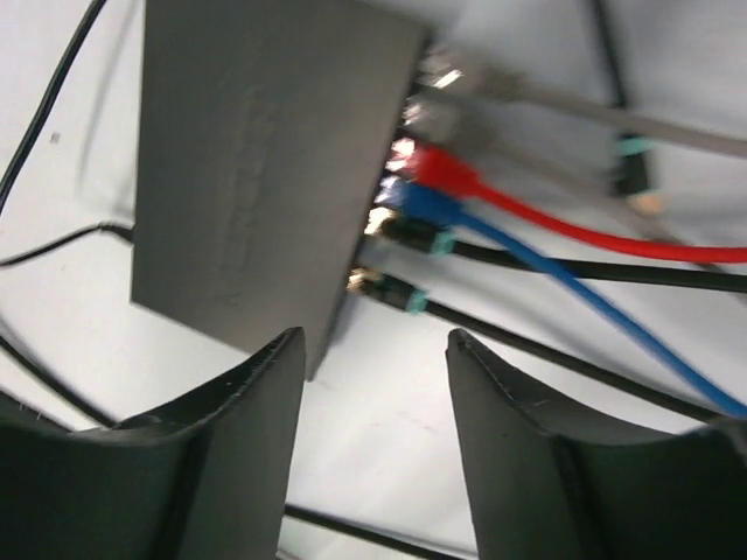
- the red plug overall length (cm): 2.8
- width across the red plug (cm): 1.4
